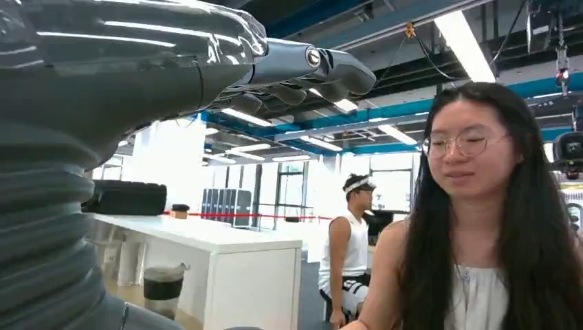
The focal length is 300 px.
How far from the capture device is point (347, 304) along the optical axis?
5.830 feet

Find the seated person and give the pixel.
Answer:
(480, 227)

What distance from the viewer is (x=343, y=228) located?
6.333 feet
